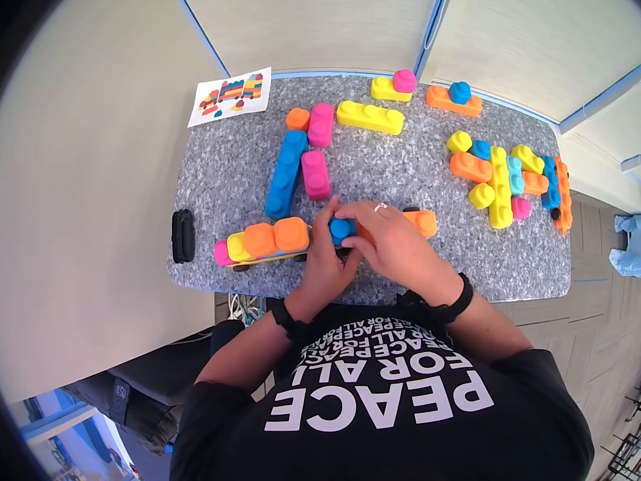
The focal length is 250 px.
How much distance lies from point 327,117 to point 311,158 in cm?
9.1

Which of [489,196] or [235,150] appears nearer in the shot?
[489,196]

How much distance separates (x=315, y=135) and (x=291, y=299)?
303mm

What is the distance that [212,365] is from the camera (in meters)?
0.344

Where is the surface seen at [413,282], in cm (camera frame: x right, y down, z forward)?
(11.7, 5.3, 29.4)

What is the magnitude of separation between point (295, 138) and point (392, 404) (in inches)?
17.29

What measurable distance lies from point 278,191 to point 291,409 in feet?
1.126

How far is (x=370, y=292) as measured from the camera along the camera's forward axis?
1.430 ft

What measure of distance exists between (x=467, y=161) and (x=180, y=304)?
0.977m

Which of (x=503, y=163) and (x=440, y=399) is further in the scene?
(x=503, y=163)

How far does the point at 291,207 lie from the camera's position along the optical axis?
46.7 cm

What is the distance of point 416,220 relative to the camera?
1.222 ft

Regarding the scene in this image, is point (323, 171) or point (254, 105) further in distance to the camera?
point (254, 105)

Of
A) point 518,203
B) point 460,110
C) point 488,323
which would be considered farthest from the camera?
point 460,110

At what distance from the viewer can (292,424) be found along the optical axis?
0.186 m

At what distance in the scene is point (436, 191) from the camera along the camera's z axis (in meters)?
0.438

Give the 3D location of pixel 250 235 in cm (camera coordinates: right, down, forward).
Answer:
(-9.8, -0.8, 33.7)

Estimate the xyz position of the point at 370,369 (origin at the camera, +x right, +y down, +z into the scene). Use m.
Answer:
(0.055, 0.149, 0.254)

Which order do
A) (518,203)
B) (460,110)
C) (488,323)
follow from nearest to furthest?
(488,323) < (518,203) < (460,110)

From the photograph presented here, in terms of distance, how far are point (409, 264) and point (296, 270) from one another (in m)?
0.229

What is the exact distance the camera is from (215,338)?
1.449ft

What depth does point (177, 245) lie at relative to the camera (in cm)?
47.0

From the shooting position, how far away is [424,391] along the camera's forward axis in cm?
20.1
